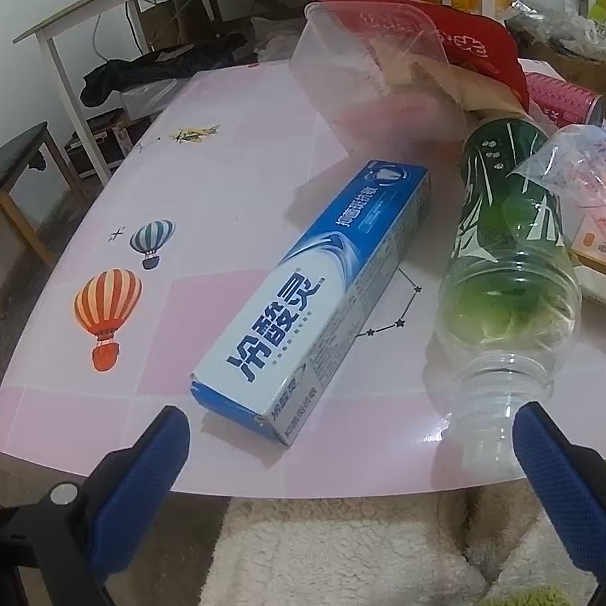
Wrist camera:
> From this view, does the blue toothpaste box near (322, 291) appear narrower than 10cm?
yes
> The red wrapper is fixed in place; which horizontal direction should the fleece-clad lap be shifted to reach it?
right
> Looking at this image, is the blue toothpaste box near (322, 291) placed to the right or the left of the green label?
left
> As the frame is displayed, does the fleece-clad lap sit down or up from the red wrapper?
down
> Judging by the image, which way, down or up, should the red wrapper go to reach the green label?
down
